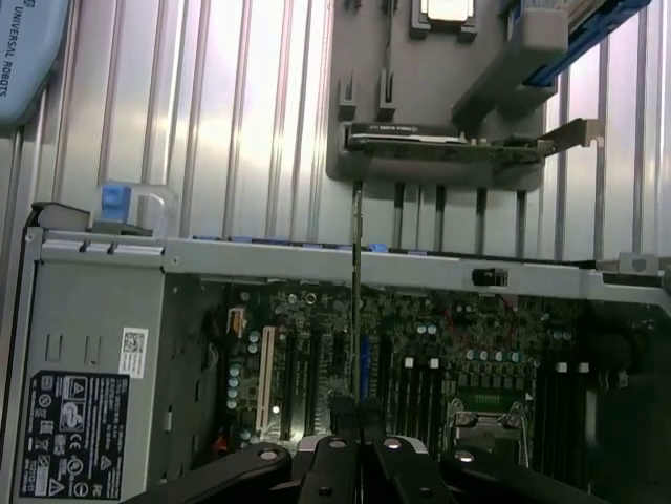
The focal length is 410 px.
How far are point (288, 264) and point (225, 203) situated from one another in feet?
0.63

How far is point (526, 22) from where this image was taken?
25.8cm

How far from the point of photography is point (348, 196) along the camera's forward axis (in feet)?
1.28

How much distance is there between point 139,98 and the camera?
384mm

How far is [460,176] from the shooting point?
394 millimetres

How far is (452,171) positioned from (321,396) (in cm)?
24.0

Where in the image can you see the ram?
(356, 314)

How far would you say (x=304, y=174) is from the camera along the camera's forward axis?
38.9cm

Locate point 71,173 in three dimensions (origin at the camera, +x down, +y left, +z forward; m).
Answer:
(-0.076, 0.241, 0.375)

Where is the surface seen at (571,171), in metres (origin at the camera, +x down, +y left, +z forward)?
(-0.084, -0.234, 0.404)

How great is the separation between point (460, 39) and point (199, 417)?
1.340 ft

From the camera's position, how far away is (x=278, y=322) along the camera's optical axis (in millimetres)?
362

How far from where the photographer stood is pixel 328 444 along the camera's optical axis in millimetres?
109

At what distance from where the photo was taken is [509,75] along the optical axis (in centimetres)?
29.9

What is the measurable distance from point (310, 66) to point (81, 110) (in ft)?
0.72

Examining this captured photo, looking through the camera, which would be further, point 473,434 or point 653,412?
point 473,434

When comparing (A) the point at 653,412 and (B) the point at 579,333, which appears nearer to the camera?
(A) the point at 653,412

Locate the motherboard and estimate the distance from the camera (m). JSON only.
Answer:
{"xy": [440, 369], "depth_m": 0.362}

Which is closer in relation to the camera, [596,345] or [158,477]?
[158,477]
